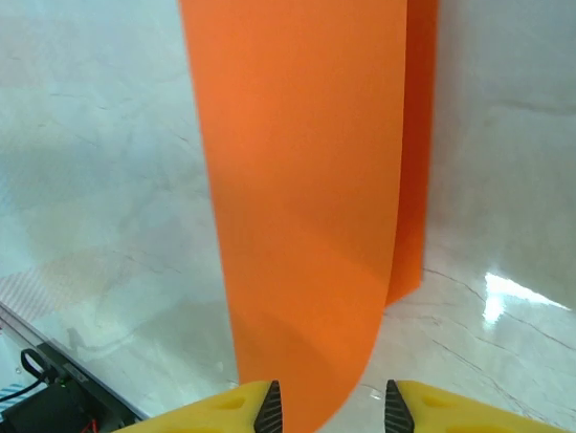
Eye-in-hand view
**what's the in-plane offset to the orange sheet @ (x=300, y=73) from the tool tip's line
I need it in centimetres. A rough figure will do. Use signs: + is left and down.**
(+1, -6)

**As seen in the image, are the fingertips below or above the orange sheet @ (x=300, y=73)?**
below

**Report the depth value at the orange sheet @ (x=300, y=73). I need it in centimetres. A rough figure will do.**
13

